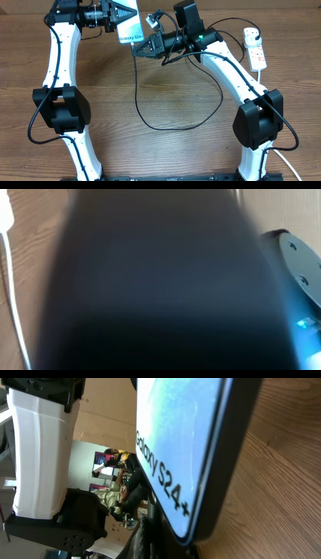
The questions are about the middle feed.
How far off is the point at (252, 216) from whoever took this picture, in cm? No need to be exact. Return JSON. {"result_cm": 98}
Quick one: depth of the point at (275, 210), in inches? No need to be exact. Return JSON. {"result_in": 38}
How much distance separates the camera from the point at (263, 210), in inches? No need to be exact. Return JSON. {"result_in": 38}
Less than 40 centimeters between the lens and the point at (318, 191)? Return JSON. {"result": false}
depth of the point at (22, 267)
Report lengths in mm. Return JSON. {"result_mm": 692}
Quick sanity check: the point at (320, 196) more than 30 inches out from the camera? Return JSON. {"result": true}
